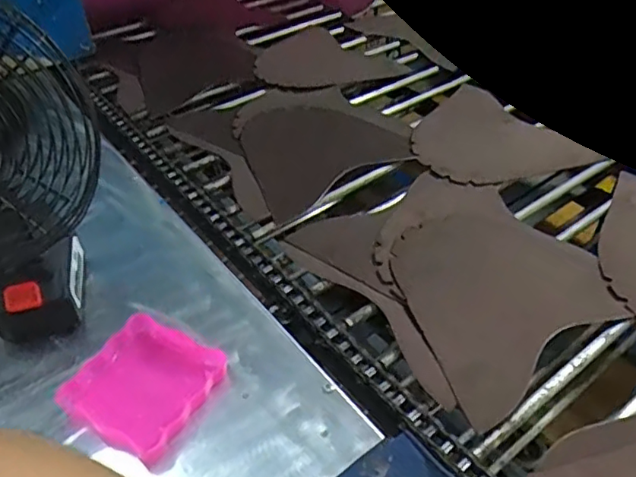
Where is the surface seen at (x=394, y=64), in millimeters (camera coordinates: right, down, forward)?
(137, -309, 1019)

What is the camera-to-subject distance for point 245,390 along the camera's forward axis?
19.61 inches

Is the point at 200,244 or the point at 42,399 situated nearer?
the point at 42,399

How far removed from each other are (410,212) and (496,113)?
28.2cm

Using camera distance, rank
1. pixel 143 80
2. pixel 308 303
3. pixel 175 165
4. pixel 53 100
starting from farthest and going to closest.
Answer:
1. pixel 143 80
2. pixel 175 165
3. pixel 308 303
4. pixel 53 100

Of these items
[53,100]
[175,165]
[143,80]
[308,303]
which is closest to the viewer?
[53,100]

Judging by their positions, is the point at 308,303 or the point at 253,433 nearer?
the point at 253,433

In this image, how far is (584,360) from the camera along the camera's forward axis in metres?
0.543

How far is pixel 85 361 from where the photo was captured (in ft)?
1.663

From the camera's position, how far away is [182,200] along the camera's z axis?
2.353 ft

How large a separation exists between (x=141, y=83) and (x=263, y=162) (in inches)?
10.74

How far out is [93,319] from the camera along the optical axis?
0.561 metres

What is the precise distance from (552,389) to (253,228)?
364 mm

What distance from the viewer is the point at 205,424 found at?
478 millimetres

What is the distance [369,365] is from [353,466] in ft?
0.383

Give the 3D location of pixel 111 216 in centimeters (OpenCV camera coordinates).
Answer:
(-24.4, -2.6, 67.6)

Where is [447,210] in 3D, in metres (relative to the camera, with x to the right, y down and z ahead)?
(0.157, -0.034, 0.689)

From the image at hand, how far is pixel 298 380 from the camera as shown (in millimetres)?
506

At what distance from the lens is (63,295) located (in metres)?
0.525

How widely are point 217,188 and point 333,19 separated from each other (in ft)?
1.871

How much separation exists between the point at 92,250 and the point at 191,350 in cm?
19.6

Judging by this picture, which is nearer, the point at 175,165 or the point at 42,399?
the point at 42,399

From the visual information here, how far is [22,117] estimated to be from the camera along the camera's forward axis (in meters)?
0.428
